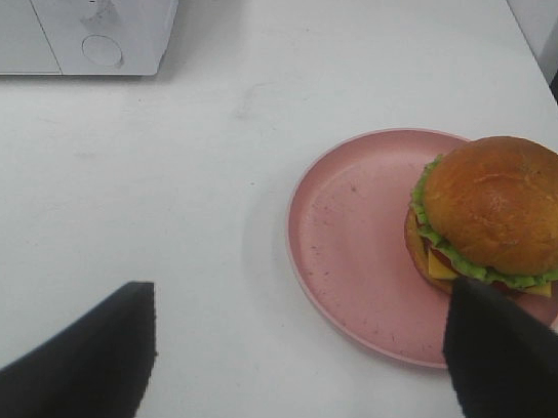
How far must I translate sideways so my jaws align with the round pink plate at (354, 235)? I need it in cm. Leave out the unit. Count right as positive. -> 4.8
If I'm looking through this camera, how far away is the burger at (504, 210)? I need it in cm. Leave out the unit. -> 30.7
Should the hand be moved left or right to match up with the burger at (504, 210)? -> right
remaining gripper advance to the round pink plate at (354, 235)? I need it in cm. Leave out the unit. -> 26.2
